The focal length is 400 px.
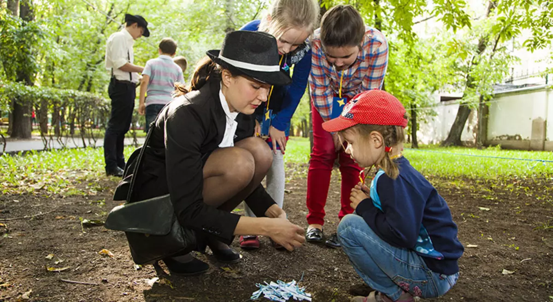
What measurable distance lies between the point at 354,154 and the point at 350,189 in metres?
1.07

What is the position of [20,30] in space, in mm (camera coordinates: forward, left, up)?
(8695, 5608, 2645)

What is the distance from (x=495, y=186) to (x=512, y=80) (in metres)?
18.4

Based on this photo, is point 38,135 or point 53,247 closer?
point 53,247

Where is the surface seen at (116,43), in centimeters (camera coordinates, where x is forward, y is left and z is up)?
(504, 203, 136)

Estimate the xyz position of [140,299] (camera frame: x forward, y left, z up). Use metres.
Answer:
(1.86, 0.64, -0.70)

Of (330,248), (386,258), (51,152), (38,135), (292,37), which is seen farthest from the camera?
(38,135)

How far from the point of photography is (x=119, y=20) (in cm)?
2050

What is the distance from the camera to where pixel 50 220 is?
10.3 feet

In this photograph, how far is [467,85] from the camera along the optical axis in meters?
18.5

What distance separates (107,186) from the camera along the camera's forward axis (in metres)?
4.68

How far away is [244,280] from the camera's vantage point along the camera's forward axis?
215 cm

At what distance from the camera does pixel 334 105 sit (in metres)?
2.87

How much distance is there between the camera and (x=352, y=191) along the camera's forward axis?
195 cm

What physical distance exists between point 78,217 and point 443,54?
17403 millimetres

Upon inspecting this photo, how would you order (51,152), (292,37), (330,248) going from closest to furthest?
(292,37) < (330,248) < (51,152)

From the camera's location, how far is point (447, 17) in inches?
195

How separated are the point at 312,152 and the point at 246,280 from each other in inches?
52.0

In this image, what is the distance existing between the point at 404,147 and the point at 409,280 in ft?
61.9

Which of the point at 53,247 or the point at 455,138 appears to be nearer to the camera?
the point at 53,247

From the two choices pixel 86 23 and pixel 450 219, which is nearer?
pixel 450 219

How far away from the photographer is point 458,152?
14320mm

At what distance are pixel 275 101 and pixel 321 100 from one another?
368 mm
